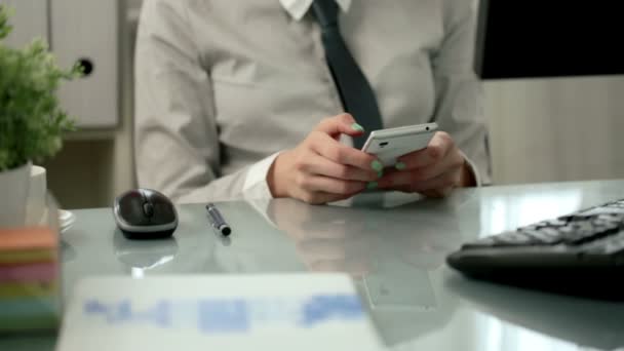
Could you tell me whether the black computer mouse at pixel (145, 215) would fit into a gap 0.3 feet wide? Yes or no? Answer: yes
